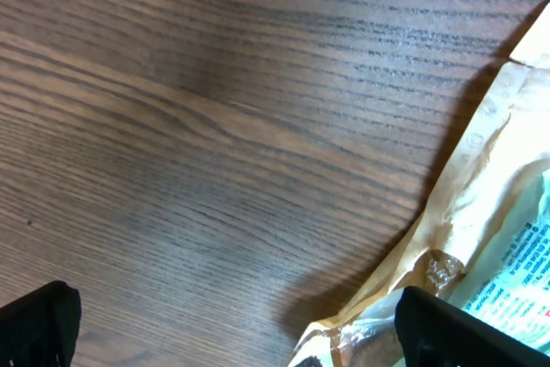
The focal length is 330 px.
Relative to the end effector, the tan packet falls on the right.
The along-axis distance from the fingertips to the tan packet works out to 4.3 centimetres.
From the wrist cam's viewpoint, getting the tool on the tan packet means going up.
